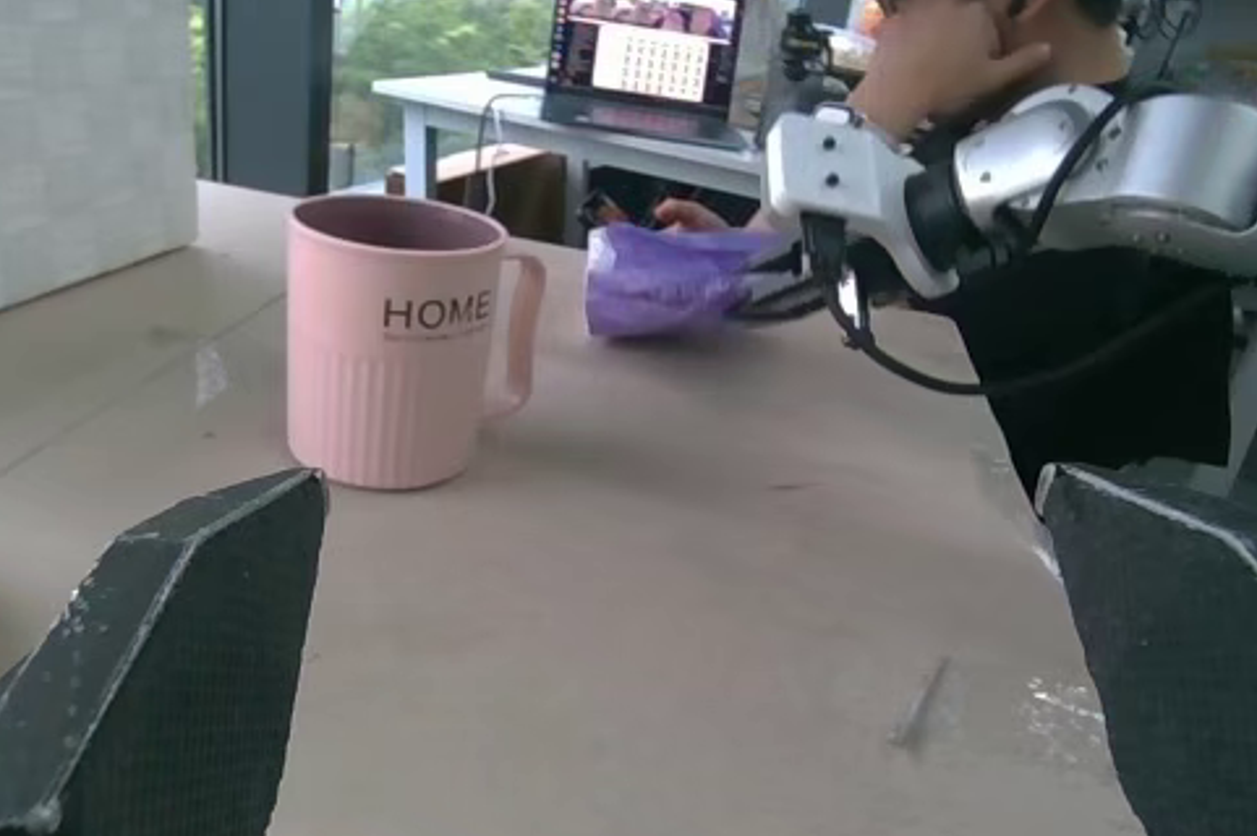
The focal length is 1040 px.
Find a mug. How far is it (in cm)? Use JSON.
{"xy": [393, 278], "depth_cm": 35.1}
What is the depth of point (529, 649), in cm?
32.5
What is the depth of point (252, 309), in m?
0.555
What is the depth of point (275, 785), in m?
0.088
